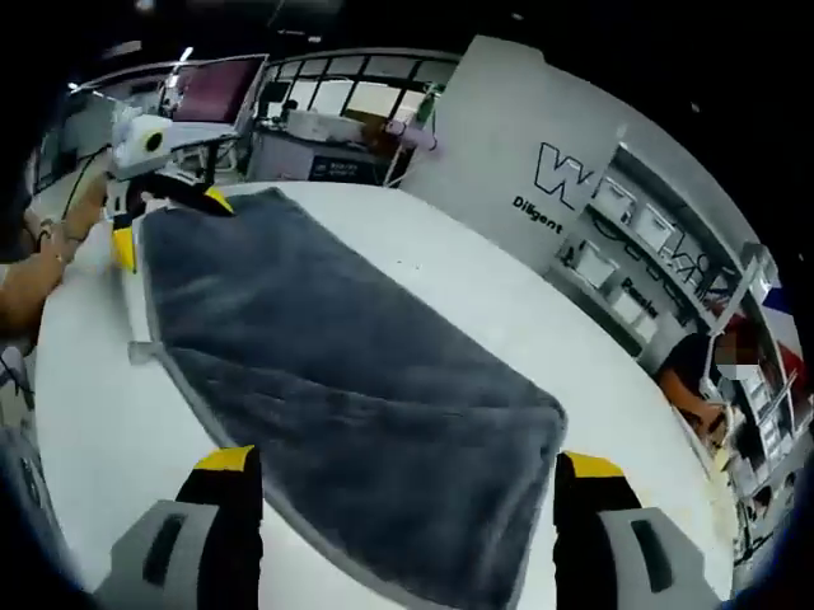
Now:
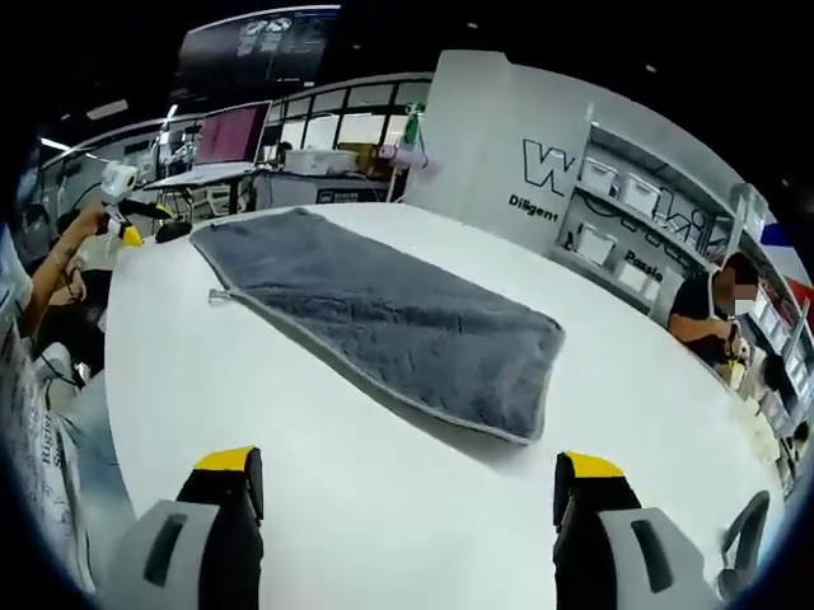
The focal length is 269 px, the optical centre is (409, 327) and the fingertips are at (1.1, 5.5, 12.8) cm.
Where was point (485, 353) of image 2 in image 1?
[474, 481]
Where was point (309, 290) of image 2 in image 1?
[250, 367]
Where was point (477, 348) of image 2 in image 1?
[466, 473]
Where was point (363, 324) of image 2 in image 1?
[314, 439]
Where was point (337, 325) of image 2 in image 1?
[279, 439]
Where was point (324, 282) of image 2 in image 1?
[274, 341]
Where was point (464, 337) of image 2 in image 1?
[451, 453]
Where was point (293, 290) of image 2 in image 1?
[229, 363]
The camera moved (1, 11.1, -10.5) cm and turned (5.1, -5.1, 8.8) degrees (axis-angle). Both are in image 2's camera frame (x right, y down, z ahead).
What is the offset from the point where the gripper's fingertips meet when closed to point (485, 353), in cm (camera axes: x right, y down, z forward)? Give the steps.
Same point in image 1: (474, 481)
Lens distortion: too large to triangulate
Depth by eye ~ 28.8 cm
Right of the camera ~ 8.4 cm
Down from the camera ~ 2.9 cm
Offset = (right, down, depth) - fingertips = (8.4, 2.9, 28.8) - (1.1, 5.5, 12.8) = (7.3, -2.6, 16.0) cm
Between the fingers? no
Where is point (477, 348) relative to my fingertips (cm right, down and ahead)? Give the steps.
Same point in image 1: (466, 473)
Lens distortion: too large to triangulate
Depth by eye ~ 29.3 cm
Right of the camera ~ 7.6 cm
Down from the camera ~ 2.4 cm
Offset = (right, down, depth) - fingertips = (7.6, 2.4, 29.3) - (1.1, 5.5, 12.8) = (6.5, -3.1, 16.5) cm
Between the fingers? no
